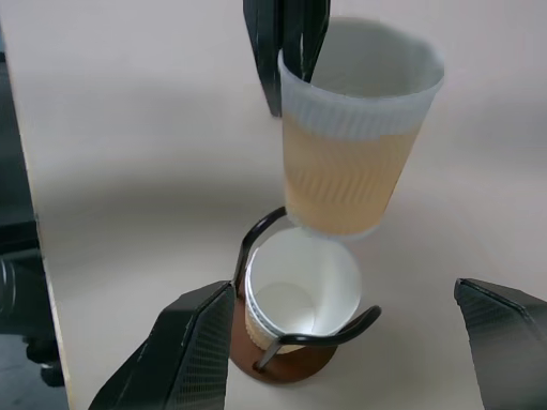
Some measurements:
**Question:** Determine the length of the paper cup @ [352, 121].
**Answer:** 9.8 cm.

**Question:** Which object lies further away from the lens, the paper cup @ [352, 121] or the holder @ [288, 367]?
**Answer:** The holder.

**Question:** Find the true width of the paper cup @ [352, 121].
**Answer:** 6.0 cm.

